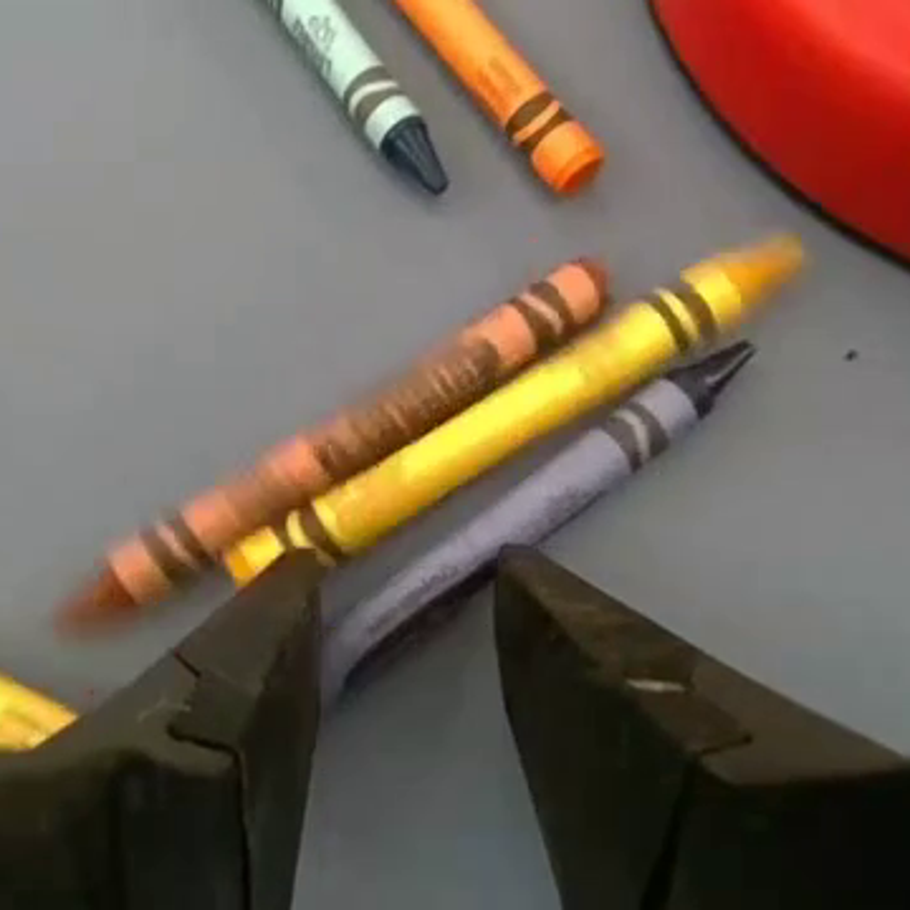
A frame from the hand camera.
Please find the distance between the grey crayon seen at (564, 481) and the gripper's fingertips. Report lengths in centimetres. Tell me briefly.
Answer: It's 2.6 cm.
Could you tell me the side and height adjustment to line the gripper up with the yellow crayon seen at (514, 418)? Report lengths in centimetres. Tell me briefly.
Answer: The offset is 1.4 cm right and 2.0 cm up.
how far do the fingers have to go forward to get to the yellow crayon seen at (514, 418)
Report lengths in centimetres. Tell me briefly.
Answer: 1.1 cm along the approach axis.
